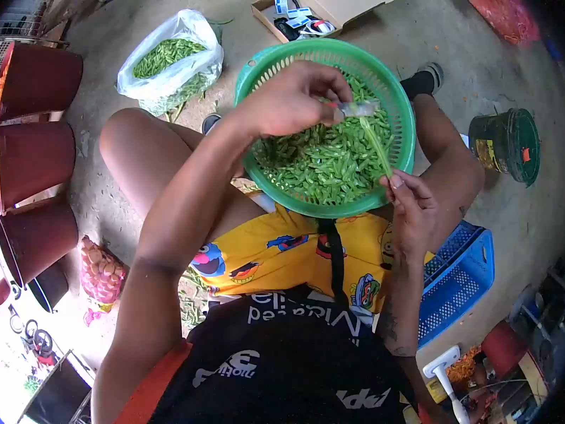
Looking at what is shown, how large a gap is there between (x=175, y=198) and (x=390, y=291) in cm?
35.2

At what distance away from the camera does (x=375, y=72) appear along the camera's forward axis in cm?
31.6

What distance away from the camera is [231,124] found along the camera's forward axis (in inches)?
8.10

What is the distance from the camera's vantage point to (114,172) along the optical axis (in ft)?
0.86

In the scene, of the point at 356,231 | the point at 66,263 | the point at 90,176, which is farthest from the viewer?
the point at 66,263

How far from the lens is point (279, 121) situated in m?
0.20

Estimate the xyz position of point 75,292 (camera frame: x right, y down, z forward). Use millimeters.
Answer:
(-1690, 669, 1065)

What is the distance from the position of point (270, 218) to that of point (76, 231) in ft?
4.42

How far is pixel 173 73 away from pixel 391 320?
0.82 meters

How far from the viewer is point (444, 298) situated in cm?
72.4

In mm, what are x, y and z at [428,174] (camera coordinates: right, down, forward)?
(313, -80, 383)

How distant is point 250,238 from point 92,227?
110.9cm

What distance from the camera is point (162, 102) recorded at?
595mm

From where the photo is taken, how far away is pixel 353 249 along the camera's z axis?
401mm

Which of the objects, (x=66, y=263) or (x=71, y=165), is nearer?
(x=71, y=165)

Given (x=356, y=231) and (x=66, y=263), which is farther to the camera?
(x=66, y=263)

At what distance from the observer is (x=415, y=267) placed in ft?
0.88

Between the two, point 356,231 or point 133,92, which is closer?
point 356,231

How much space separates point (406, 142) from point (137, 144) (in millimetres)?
451

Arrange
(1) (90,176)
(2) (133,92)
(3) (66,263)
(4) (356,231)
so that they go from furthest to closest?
1. (3) (66,263)
2. (1) (90,176)
3. (2) (133,92)
4. (4) (356,231)

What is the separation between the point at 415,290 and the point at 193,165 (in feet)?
1.19

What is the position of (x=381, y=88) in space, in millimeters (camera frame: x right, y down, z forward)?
(195, -235, 336)

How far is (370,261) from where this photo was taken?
14.81 inches
